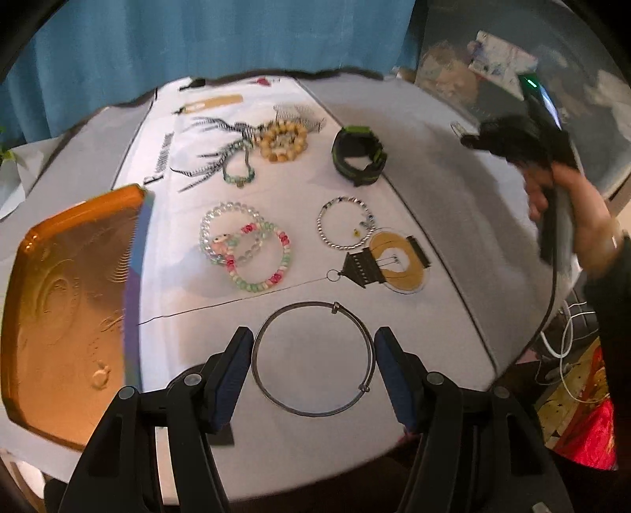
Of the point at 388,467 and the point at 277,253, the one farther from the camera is the point at 277,253.
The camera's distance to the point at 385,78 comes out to 51.1 cm.
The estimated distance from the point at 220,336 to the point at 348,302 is 9.2 cm.
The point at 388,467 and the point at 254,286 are 15.9 cm apart.
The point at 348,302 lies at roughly 17.2 cm from the camera.
